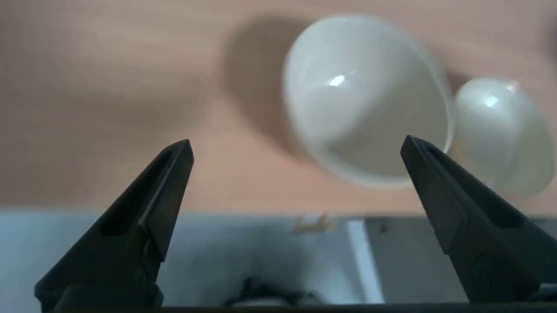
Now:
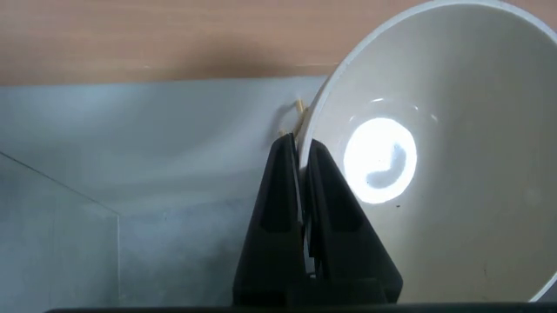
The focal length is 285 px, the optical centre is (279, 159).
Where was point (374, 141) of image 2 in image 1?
out of view
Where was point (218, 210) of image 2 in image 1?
[214, 232]
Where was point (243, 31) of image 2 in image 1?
[270, 170]
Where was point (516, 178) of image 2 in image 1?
out of view
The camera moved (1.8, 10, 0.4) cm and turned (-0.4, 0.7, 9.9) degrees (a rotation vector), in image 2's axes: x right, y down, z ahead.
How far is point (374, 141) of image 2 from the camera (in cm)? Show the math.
Match in image 1: out of view, so can't triangulate
Depth ≈ 16.1 cm
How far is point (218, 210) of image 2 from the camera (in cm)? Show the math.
Match in image 1: (214, 232)
Lens distortion: small
With the camera's turn undone = (214, 232) rotated by (0.4, -0.7, -9.9) degrees = (224, 240)
Shift in y = 240 - 210 = 30 px
Pixels from centre = 240 - 159 = 81 px
Depth = (focal length × move down - pixels from centre × move ahead) / shift = (285 × 10 - 81 × 0.4) / 30 = (2850 - 32.4) / 30 = 2817.6 / 30 = 93.9 cm
